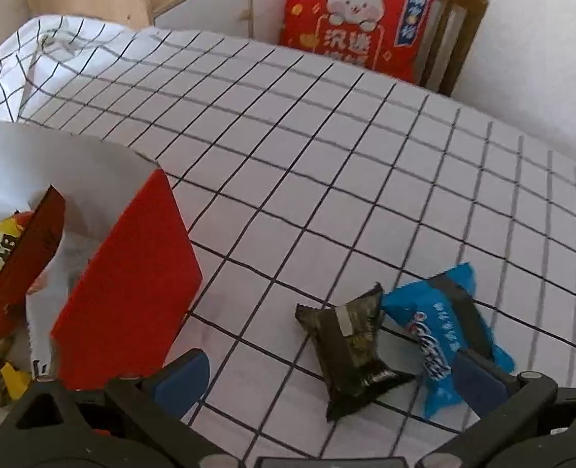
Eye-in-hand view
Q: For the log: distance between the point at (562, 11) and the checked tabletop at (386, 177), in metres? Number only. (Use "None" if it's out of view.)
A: 0.813
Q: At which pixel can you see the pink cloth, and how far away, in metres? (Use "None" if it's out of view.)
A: None
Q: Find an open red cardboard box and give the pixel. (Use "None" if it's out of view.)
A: (127, 289)
